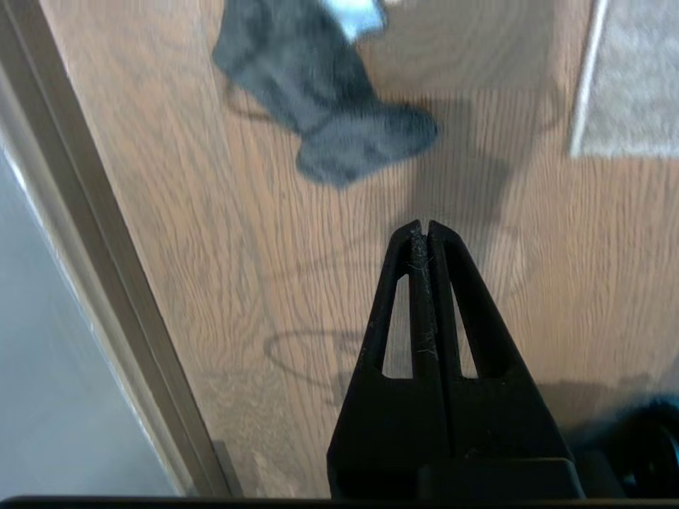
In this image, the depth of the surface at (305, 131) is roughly 0.33 metres.
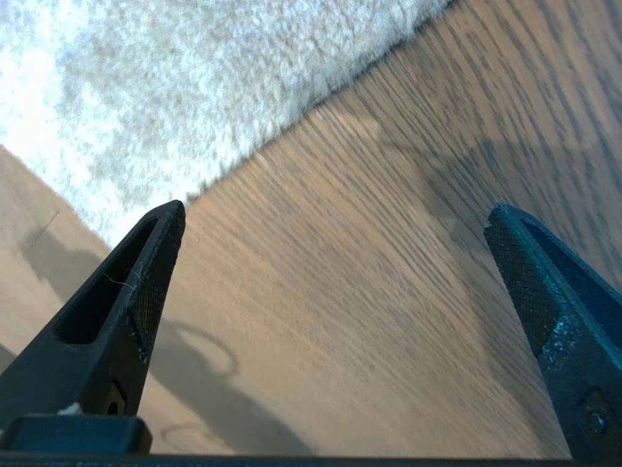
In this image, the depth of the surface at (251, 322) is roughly 0.31 metres.
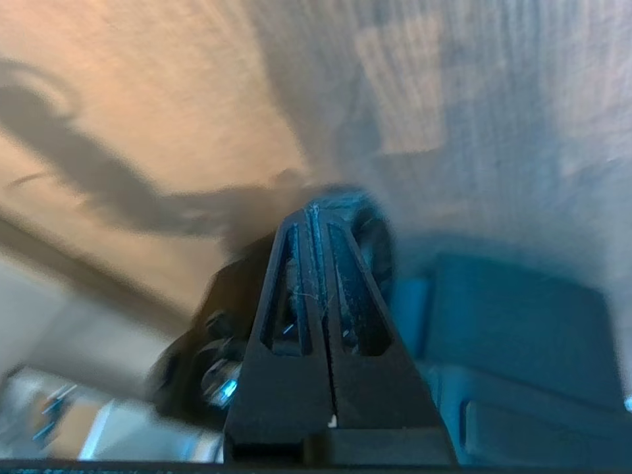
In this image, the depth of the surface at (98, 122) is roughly 0.42 metres.
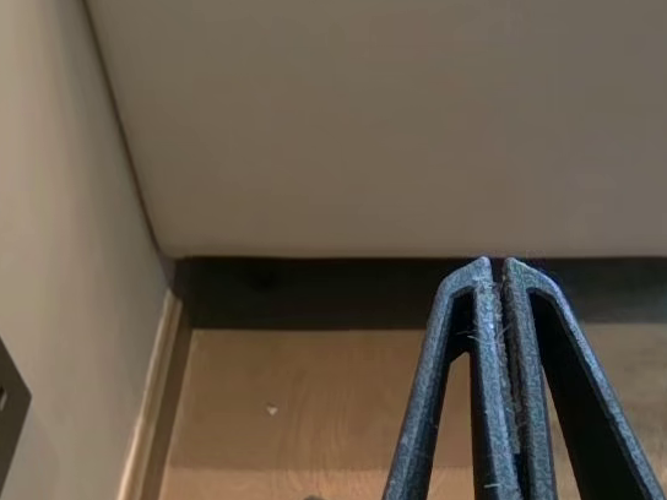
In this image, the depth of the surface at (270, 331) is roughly 1.06 metres.
